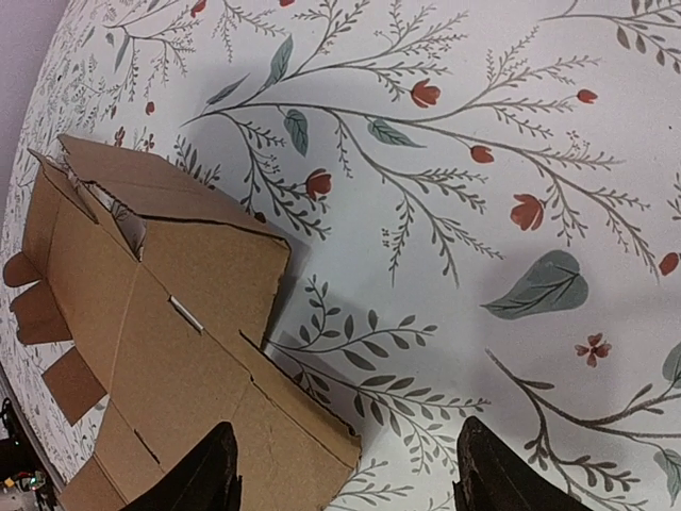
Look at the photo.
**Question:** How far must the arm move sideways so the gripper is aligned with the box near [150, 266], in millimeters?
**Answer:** left: 108 millimeters

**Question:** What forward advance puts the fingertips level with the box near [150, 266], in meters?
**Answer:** about 0.101 meters

